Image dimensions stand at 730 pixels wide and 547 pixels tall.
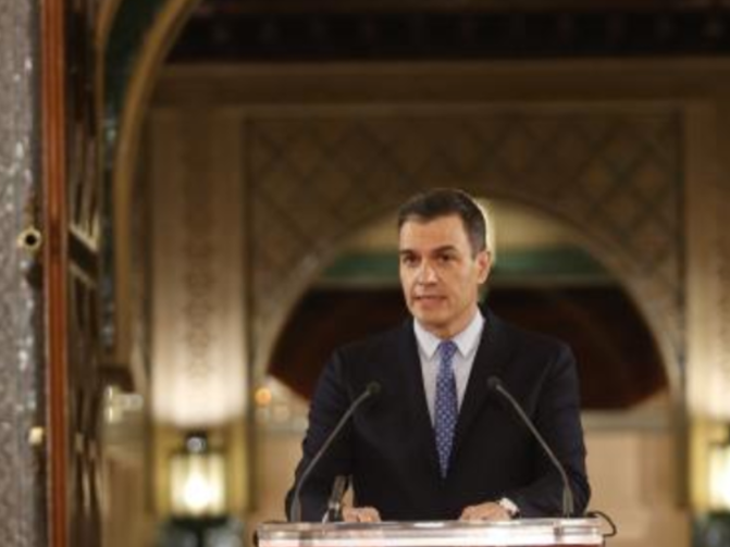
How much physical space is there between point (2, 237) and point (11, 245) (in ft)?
0.11

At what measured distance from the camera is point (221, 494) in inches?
1010

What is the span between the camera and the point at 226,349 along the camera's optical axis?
25.7 m

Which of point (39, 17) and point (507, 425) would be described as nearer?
point (507, 425)

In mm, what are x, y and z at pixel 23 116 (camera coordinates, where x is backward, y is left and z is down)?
(-12898, 953, -437)

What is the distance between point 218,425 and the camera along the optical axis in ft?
84.2

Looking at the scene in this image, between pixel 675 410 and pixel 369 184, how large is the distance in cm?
214

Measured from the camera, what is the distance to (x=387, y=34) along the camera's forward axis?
2595cm

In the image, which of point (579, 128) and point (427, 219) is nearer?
point (427, 219)

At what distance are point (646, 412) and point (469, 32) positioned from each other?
245 cm

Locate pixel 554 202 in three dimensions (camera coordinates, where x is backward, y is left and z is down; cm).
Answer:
(-2594, -107, -40)

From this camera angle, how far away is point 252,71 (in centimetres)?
2606

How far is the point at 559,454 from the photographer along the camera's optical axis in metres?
9.56

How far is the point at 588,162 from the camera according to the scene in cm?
2603

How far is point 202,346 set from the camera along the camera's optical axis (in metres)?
25.7

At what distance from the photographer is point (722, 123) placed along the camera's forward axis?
25913 millimetres

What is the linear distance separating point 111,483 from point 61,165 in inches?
572

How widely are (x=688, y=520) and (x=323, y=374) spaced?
16.4 m

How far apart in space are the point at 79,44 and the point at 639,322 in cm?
1396

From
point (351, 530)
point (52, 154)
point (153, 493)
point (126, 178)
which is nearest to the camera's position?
point (351, 530)

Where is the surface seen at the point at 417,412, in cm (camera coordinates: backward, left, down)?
(-959, -11, 29)

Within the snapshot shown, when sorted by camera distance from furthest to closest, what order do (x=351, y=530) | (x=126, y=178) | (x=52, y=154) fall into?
(x=126, y=178) > (x=52, y=154) > (x=351, y=530)

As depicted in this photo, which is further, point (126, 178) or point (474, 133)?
point (474, 133)
